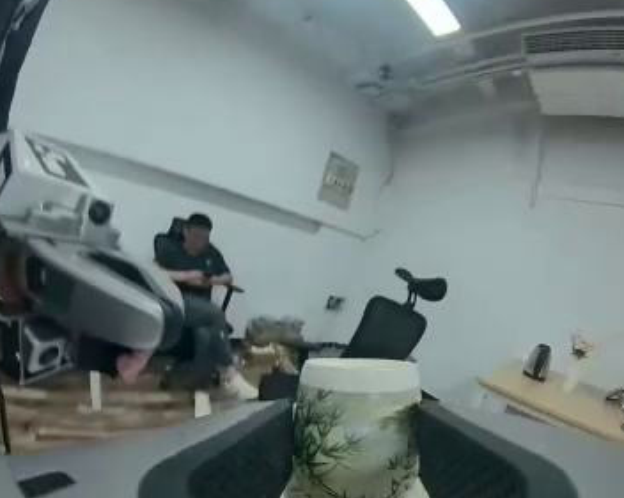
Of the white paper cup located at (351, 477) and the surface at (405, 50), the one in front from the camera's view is the white paper cup located at (351, 477).
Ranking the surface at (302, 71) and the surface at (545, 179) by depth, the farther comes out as the surface at (302, 71).
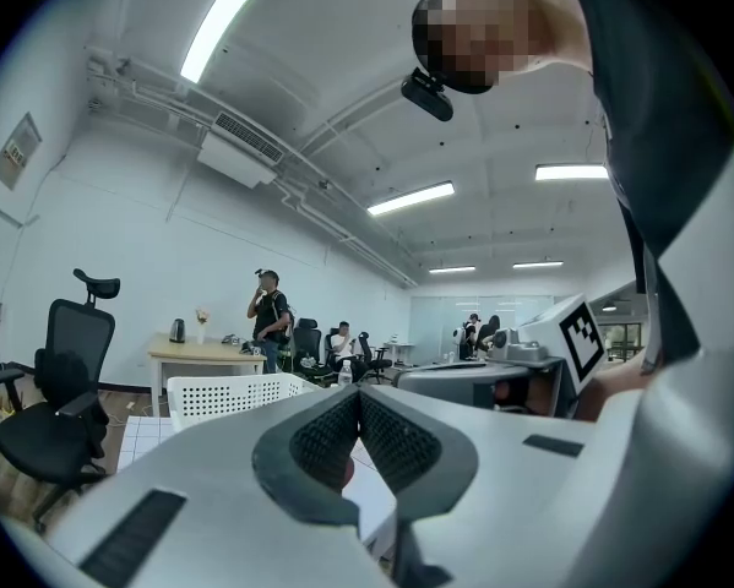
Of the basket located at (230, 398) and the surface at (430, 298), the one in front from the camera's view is the basket located at (230, 398).
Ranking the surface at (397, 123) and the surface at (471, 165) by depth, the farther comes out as the surface at (471, 165).
